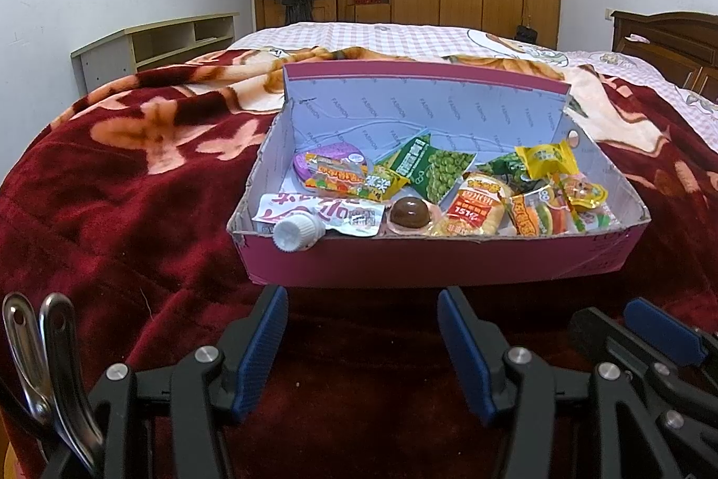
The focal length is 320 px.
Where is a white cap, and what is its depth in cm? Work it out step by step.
Pixel: (295, 233)
Opposite edges: (288, 215), (308, 248)
Size in pixels = sqrt((308 - 288)**2 + (248 - 215)**2) = 39 px
Real size ~ 1.7 cm
Depth = focal length * real size / size in pixels = 320 * 1.7 / 39 = 13.9 cm
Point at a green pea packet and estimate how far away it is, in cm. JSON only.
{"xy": [439, 170], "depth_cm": 24.5}
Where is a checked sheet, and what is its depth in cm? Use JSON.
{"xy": [374, 36], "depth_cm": 86.8}
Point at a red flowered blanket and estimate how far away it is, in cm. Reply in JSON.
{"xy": [138, 191], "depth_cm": 23.5}
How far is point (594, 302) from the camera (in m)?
0.176
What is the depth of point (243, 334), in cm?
8.4
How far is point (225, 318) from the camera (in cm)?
17.1
